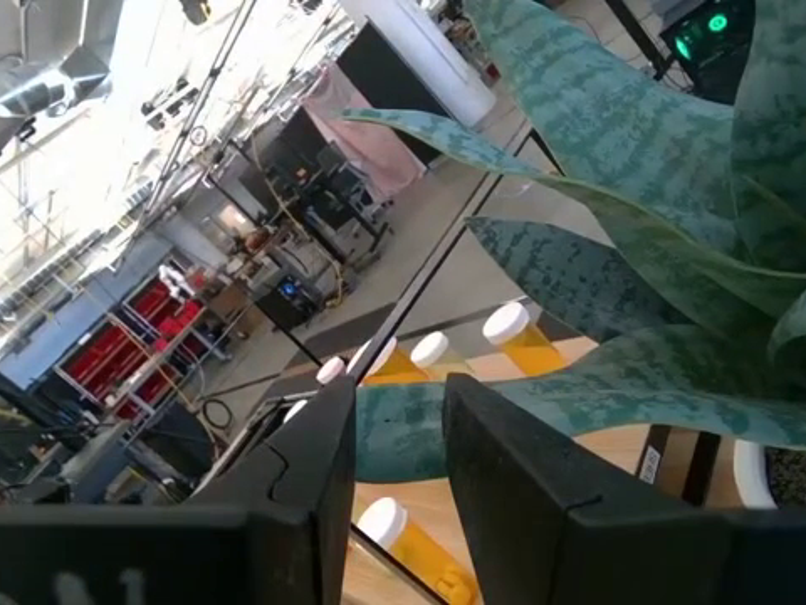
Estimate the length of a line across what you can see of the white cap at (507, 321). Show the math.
Actual size ≈ 2.8 cm
Opposite edges: (487, 337), (525, 309)
Size in pixels = √((525 - 487)² + (337 - 309)²) = 47 px
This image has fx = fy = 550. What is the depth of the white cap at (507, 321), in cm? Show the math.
Depth = focal length · actual size / size in pixels = 550 · 2.8 / 47 = 32.8 cm
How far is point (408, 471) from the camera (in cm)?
11.1
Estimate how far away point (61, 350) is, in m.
4.40
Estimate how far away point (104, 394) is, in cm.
446.9
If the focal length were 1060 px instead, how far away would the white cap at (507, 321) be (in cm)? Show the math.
Depth = focal length · actual size / size in pixels = 1060 · 2.8 / 47 = 63.1 cm
